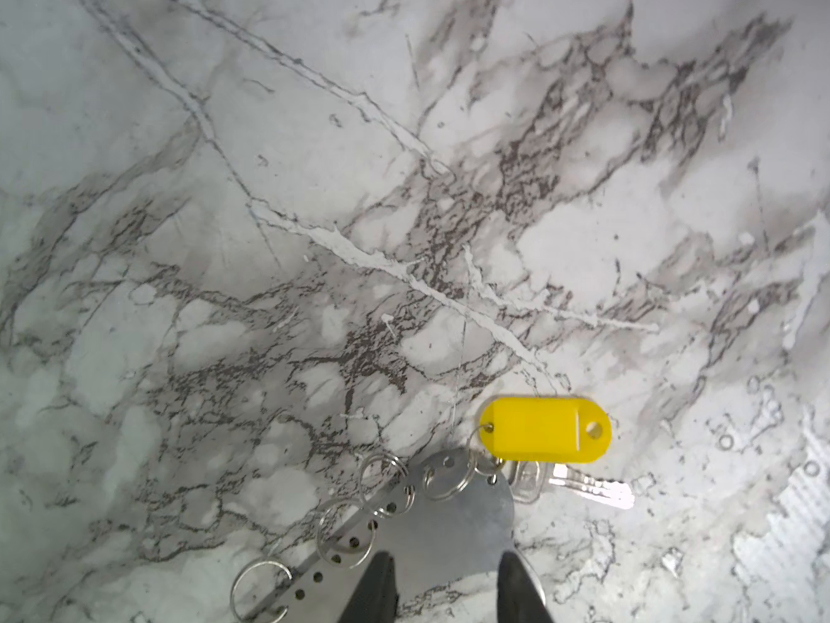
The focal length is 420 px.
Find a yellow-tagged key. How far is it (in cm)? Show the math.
Location: (552, 430)
Endpoints: (480, 428), (610, 431)
Size in pixels = √((610 - 480)² + (431 - 428)²) = 130 px
Actual size ≈ 4.8 cm
Distance from the camera = focal length · actual size / size in pixels = 420 · 4.8 / 130 = 15.5 cm
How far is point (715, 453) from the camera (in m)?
0.157
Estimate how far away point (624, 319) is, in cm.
16.1
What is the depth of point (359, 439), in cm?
17.1
